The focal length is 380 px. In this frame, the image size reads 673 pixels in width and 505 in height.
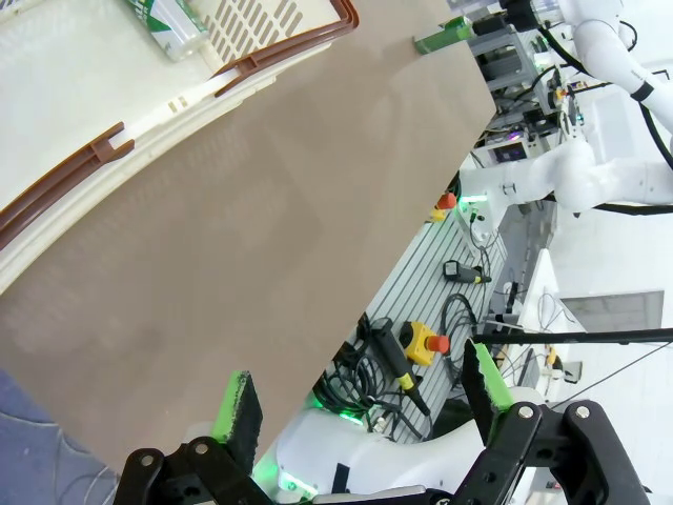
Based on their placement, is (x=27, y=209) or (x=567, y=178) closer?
(x=27, y=209)

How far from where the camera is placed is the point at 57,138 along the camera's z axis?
28.4 centimetres

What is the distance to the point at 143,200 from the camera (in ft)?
1.15

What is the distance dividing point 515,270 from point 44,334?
11.276 feet

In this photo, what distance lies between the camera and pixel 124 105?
0.33 meters

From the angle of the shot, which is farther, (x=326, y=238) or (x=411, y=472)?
(x=326, y=238)

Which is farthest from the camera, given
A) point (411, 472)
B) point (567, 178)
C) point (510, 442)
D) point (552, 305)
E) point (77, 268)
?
point (552, 305)

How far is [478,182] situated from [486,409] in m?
0.99

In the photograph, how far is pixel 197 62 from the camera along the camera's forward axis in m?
0.39

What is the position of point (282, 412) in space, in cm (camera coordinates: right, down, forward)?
(-6.9, 19.3, 45.1)

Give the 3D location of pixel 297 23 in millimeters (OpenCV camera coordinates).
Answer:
(-38, -221, 310)

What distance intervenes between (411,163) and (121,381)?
0.58m

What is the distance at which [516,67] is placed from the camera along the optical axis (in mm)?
2325

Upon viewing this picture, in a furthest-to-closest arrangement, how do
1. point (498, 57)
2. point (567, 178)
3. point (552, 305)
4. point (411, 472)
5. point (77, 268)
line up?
point (498, 57)
point (552, 305)
point (567, 178)
point (411, 472)
point (77, 268)

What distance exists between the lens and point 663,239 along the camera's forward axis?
7.432 ft

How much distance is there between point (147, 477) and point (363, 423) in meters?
0.62

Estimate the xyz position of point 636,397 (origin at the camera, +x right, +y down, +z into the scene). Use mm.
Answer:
(1586, 728, 1483)

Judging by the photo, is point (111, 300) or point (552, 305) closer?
point (111, 300)

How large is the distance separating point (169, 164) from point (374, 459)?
45.5cm

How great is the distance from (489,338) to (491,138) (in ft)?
7.65

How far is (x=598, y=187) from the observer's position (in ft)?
2.40

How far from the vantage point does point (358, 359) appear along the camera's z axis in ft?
2.30

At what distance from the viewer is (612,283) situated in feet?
8.15
